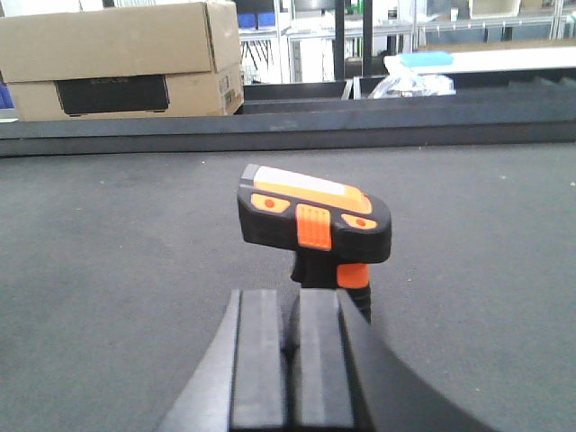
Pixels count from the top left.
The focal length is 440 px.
The distance from the camera to the spot at column 148, row 251 is 58.6 cm.
Of the spot at column 304, row 374 and the spot at column 85, row 175, the more remote from the camera is the spot at column 85, row 175.
The distance from the camera to the spot at column 517, row 378 is 35.5 cm.
The depth of the spot at column 436, row 277 is 48.7 cm.
Judging by eye, the spot at column 414, row 416 is 7.1 cm from the camera.
From where the picture was taken, the spot at column 71, row 317 is about 46.9 cm away.
The real-world distance between the spot at column 148, row 251 and the spot at column 71, row 317 is approximately 13.6 cm.
